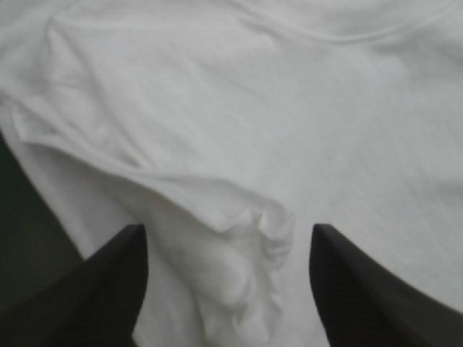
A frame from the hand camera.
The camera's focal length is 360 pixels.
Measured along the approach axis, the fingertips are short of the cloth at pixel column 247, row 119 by 104 millimeters.
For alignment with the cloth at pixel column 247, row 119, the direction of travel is right.
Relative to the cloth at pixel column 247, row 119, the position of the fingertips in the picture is lower.
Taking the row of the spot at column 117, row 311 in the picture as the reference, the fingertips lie above it.
